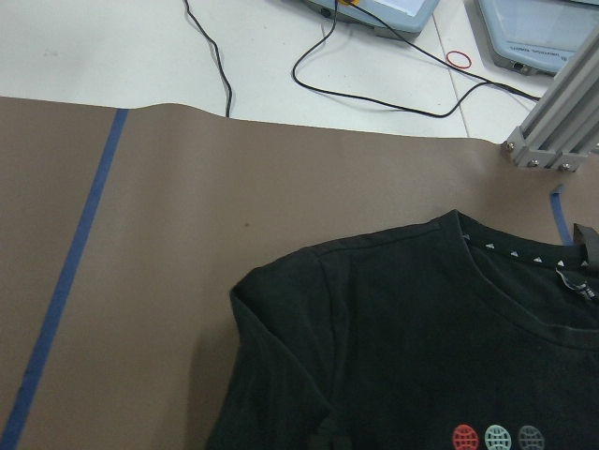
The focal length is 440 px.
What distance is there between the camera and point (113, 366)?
274mm

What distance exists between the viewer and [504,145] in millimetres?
425

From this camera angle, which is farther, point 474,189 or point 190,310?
point 474,189

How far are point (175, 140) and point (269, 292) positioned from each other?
0.174m

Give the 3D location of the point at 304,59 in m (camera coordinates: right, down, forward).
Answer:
(0.007, -0.246, 0.638)

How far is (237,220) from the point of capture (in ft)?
1.138

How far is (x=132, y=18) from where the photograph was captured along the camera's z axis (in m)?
0.637

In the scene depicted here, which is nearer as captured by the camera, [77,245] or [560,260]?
[77,245]

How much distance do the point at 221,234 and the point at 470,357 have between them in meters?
0.202

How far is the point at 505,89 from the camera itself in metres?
0.661

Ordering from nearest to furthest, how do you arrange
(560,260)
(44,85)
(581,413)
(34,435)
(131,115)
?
(34,435)
(581,413)
(560,260)
(131,115)
(44,85)

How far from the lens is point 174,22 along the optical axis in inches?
25.39

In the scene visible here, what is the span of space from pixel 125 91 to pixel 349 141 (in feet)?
1.039

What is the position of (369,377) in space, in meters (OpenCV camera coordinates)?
(0.045, 0.098, 0.286)

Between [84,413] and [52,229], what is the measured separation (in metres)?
0.138

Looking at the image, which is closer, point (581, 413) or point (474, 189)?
point (581, 413)

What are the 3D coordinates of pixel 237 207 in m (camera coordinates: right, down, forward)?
(-0.051, -0.016, 0.353)

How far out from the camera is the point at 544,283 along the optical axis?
1.143 feet

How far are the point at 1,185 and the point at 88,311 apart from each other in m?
0.134

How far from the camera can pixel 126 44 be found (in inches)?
23.73

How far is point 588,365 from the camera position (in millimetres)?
314

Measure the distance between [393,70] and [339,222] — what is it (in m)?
0.386

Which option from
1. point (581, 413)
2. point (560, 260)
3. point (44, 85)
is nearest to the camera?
point (581, 413)
